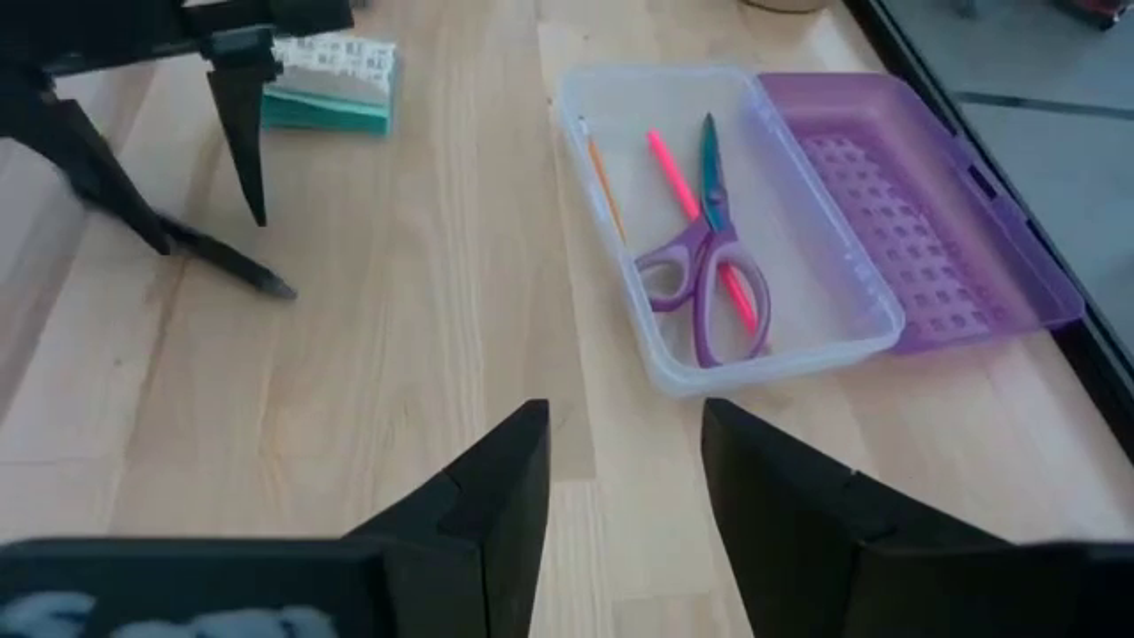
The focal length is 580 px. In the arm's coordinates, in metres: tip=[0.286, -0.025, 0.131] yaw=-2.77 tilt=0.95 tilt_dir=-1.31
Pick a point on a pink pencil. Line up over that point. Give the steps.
Pink pencil: at (686, 201)
Going straight down, the gripper lands at: (540, 568)
Error right in the image: about 0.079 m
Error up in the image: about 0.205 m
Image right, in the arm's axes = (cos(yaw), sin(yaw)) = (cos(-2.77), sin(-2.77)) = (-0.932, -0.363)
Image up, in the arm's axes = (-sin(yaw), cos(yaw)) = (0.363, -0.932)
Move = error right * image right + error up * image up = 0.079 * (-0.932, -0.363) + 0.205 * (0.363, -0.932) = (0.001, -0.220) m
New position = tip + move = (0.286, -0.025) + (0.001, -0.220) = (0.287, -0.245) m
Length of the move = sqrt(0.001^2 + (-0.220)^2) = 0.220 m
Lined up to begin with (within 0.02 m)? 0.220 >= 0.02, so no
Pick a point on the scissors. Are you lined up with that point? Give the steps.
Scissors: at (706, 248)
Going straight down, the gripper lands at: (540, 568)
Error right in the image: about 0.082 m
Error up in the image: about 0.161 m
Image right, in the arm's axes = (cos(yaw), sin(yaw)) = (cos(-2.77), sin(-2.77)) = (-0.932, -0.363)
Image up, in the arm's axes = (-sin(yaw), cos(yaw)) = (0.363, -0.932)
Move = error right * image right + error up * image up = 0.082 * (-0.932, -0.363) + 0.161 * (0.363, -0.932) = (-0.018, -0.180) m
New position = tip + move = (0.286, -0.025) + (-0.018, -0.180) = (0.268, -0.205) m
Length of the move = sqrt((-0.018)^2 + (-0.180)^2) = 0.181 m
Lined up (within 0.02 m)? 0.181 >= 0.02, so no
